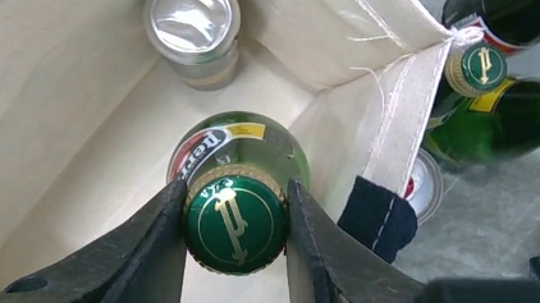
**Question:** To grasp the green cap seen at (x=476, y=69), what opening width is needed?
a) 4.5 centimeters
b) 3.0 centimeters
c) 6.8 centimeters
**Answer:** b

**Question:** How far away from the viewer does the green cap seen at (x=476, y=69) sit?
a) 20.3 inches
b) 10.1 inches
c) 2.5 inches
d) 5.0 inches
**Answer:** b

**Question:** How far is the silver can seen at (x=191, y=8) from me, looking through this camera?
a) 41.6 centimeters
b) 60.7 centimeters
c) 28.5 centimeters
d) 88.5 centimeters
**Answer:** c

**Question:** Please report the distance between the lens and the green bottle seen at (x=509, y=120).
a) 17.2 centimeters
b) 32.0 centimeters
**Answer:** b

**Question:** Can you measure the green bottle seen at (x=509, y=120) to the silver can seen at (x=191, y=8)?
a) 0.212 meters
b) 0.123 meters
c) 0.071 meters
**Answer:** a

